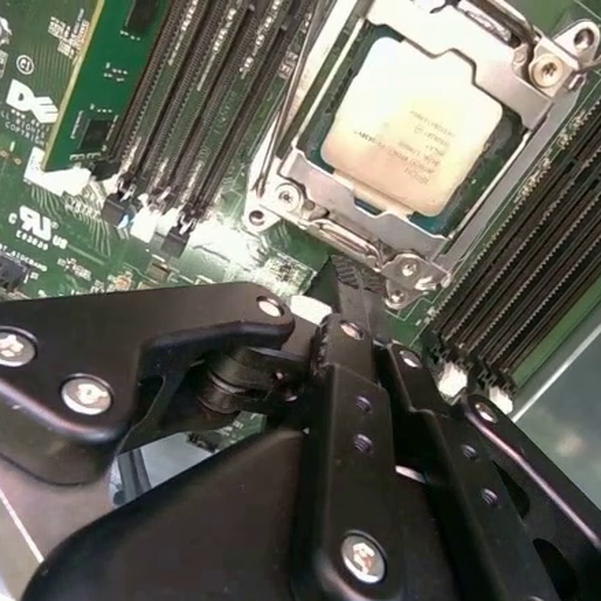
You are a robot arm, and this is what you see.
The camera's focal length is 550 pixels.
* **the chip at (412,129)_width (cm):** 4.3
